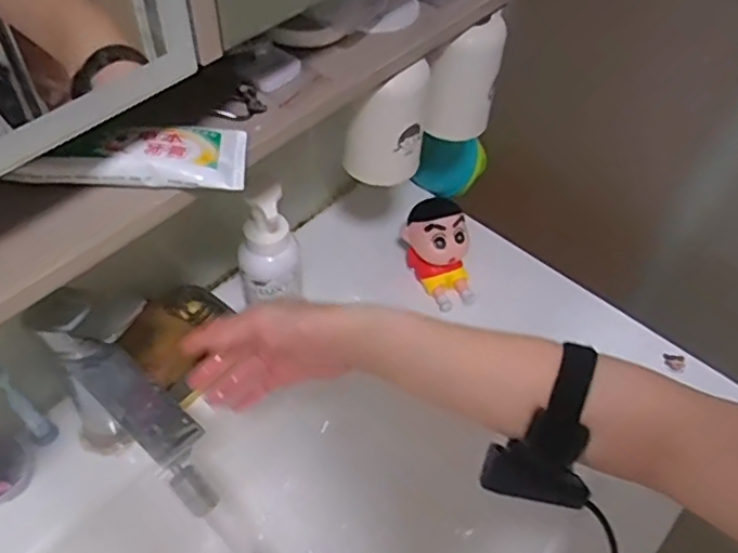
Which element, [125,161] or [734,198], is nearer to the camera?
[125,161]

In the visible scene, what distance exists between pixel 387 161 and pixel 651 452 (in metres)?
0.322

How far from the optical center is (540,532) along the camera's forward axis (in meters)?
0.589

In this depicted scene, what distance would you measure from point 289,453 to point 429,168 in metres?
0.371

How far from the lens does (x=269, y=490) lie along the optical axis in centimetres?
70.4

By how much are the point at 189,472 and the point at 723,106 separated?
44.7cm

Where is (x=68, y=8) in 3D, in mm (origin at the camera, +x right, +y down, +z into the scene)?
(-284, -251, 633)

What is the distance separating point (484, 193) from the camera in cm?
76.9

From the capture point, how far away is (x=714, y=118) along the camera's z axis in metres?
0.448

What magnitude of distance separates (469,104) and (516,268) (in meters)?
0.221

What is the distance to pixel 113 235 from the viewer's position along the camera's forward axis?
412 mm

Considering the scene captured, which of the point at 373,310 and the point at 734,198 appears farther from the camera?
the point at 734,198

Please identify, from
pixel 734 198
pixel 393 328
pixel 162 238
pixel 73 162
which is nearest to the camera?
pixel 73 162

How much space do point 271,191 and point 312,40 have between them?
131 mm

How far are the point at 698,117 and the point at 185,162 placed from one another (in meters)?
0.340

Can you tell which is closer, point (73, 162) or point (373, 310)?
point (73, 162)

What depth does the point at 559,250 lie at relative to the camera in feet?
2.344

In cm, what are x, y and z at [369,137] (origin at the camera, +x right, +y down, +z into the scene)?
(-0.1, -11.4, 56.2)

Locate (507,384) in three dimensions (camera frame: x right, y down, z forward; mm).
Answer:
(89, 71, 419)

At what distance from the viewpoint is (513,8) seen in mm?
578

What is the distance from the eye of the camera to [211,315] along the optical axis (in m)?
0.648

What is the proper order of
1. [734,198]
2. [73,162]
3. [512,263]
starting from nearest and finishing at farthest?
[73,162] < [734,198] < [512,263]

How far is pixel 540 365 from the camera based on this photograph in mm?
418
